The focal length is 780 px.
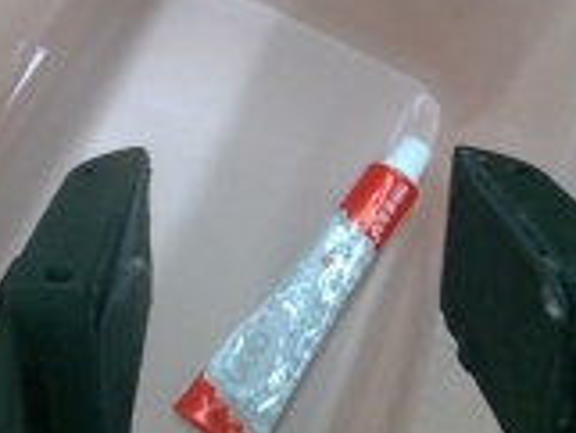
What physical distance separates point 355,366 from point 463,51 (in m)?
0.122

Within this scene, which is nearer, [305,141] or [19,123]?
[19,123]

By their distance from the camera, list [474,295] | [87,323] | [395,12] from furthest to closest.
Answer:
[395,12] > [474,295] > [87,323]

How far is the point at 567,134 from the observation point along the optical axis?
0.198 meters

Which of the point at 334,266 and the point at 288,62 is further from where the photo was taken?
the point at 288,62

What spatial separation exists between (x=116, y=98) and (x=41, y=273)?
22.2cm

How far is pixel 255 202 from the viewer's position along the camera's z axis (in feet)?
0.951

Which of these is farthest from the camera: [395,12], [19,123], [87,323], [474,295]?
[395,12]

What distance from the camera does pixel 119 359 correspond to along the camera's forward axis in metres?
0.082

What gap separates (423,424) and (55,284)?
161 millimetres

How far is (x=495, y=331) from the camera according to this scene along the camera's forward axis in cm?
9.0

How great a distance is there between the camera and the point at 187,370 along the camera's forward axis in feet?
0.873

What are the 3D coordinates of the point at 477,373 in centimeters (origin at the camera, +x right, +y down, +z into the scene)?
(2.2, 1.9, 9.7)

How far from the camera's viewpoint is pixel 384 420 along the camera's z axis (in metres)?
0.251

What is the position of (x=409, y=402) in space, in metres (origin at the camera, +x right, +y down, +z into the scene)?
(0.035, 0.054, 0.235)

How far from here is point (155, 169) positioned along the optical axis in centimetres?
28.3

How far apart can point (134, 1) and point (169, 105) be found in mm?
46

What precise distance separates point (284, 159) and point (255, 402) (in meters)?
0.092

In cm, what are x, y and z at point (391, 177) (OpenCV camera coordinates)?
(3.7, -1.5, 28.8)

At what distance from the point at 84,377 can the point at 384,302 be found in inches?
8.63

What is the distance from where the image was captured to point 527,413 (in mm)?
84

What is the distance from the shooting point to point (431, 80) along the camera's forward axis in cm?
31.7
